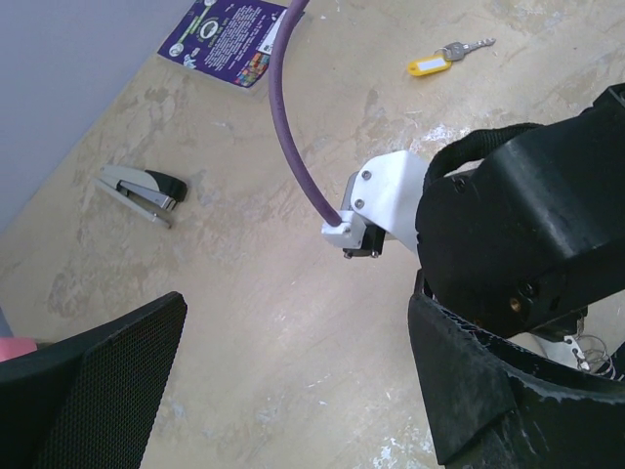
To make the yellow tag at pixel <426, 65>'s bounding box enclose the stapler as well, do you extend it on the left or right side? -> left
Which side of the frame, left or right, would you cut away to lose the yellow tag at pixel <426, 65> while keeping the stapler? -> right
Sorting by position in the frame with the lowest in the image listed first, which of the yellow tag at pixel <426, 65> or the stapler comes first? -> the stapler
